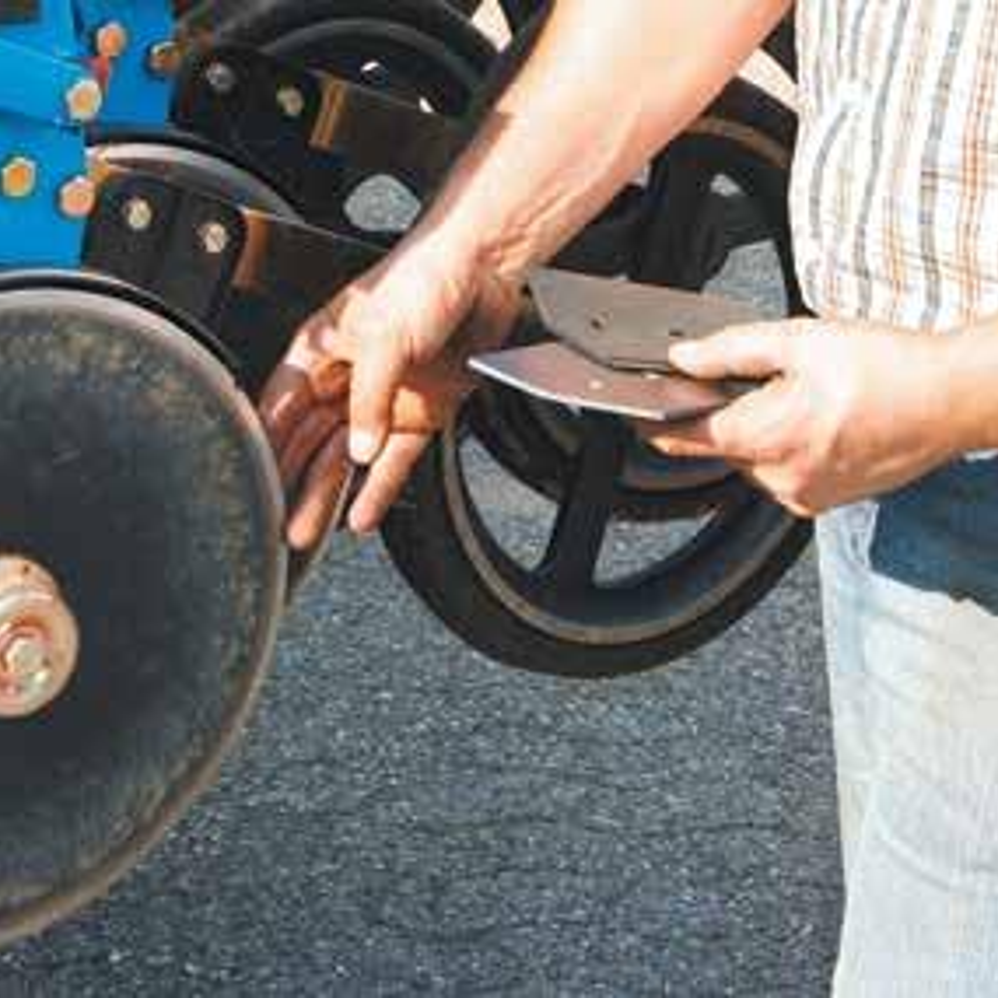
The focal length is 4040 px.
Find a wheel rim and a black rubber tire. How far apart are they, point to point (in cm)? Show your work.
Wheel rim: at (667, 253), depth ≈ 224.0 cm
Black rubber tire: at (544, 474), depth ≈ 224.8 cm
Difference in the image plane ≈ 14.0 cm
Depth difference = 224.8 − 224.0 = 0.8 cm
Straight-line distance = √(difference in the image plane² + depth difference²) = √(14.0² + 0.8²) = 14.0 cm
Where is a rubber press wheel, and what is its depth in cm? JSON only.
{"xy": [586, 484], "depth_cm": 223.0}
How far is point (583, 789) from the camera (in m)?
2.659
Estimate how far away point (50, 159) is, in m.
1.763
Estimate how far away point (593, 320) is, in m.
1.700
